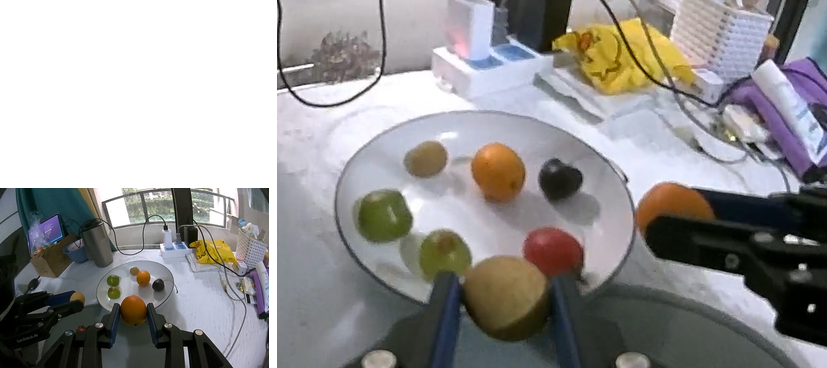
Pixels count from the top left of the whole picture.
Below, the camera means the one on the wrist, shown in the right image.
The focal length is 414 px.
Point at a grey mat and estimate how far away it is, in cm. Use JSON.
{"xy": [741, 354], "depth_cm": 19.9}
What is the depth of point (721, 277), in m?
0.247
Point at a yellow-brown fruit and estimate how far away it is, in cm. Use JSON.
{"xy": [506, 297], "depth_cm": 11.3}
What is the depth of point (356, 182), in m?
0.241
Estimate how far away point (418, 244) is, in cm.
23.5
